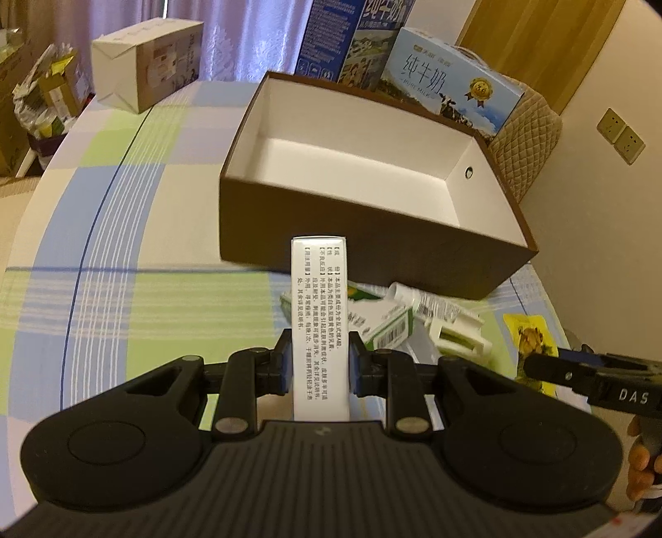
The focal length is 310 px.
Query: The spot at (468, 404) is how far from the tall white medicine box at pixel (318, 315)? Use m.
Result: 0.076 m
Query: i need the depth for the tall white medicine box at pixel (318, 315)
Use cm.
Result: 13.0 cm
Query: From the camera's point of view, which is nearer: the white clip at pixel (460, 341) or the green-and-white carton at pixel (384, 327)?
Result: the green-and-white carton
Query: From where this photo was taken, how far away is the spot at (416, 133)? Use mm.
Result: 442 mm
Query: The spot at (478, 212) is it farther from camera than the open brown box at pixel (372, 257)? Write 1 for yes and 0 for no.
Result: 1
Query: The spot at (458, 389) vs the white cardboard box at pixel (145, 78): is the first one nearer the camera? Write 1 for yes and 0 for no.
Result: 1
